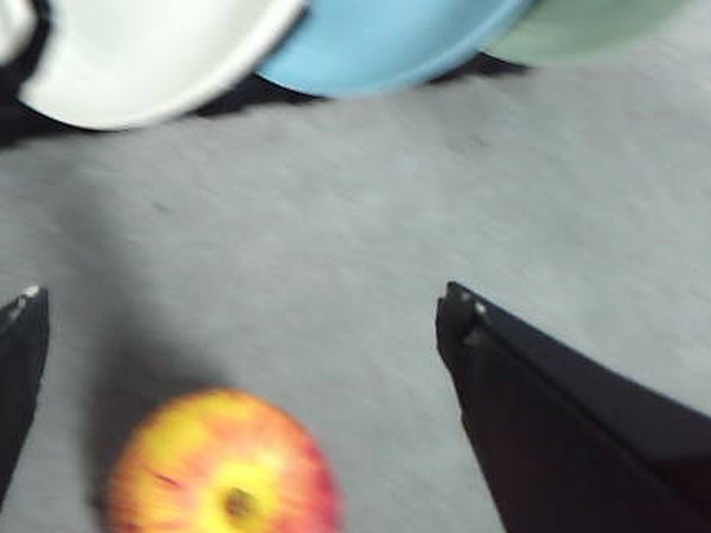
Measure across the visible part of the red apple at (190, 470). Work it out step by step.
Physical span ≈ 7.0 cm
Endpoints: (112, 470), (329, 470)
Span in the image = 329 - 112 = 217 px
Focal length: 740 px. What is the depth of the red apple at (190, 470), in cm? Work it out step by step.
Distance = focal length × physical span / span in the image = 740 × 7.0 / 217 = 23.9 cm
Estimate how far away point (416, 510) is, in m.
0.32
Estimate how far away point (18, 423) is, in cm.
11.6
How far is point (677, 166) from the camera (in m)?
0.53
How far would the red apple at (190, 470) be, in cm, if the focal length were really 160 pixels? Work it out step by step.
Distance = focal length × physical span / span in the image = 160 × 7.0 / 217 = 5.2 cm
